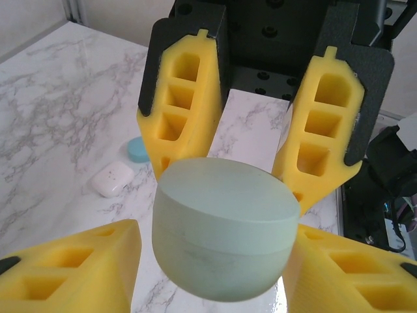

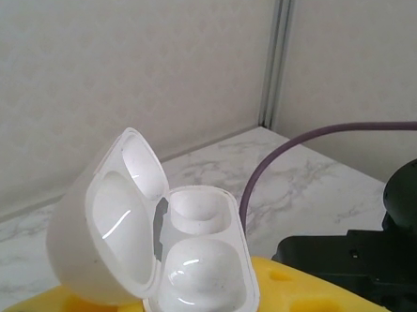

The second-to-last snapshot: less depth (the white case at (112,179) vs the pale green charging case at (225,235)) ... the pale green charging case
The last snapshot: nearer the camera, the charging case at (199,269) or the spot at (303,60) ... the charging case at (199,269)
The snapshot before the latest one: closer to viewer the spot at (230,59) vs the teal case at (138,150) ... the spot at (230,59)
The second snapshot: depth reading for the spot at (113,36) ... 63 cm
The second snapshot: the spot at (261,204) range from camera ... 68 cm
